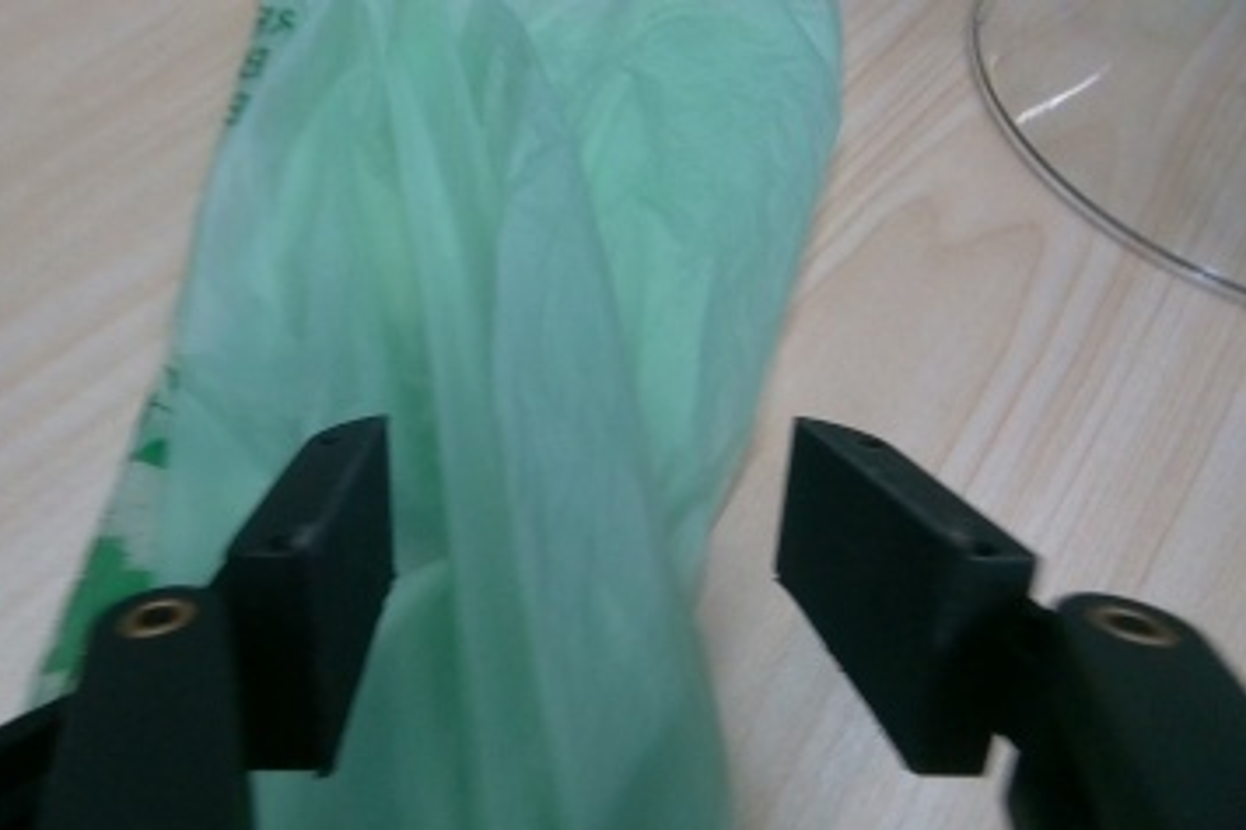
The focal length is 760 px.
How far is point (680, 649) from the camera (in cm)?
12.1
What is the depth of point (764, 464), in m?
0.137
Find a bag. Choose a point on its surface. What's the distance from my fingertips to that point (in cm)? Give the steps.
Where the fingertips would meet: pixel (586, 471), depth ≈ 11.4 cm
Bag: pixel (533, 351), depth ≈ 13.8 cm
Ahead = object depth - fingertip depth = 13.8 - 11.4 = 2.4 cm
Right of the fingertips ≈ -0.7 cm
Down from the fingertips ≈ -2.0 cm
Straight-line distance = √(ahead² + right² + down²) = √(2.4² + (-0.7)² + (-2.0)²) = 3.2 cm
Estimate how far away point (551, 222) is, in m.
0.158
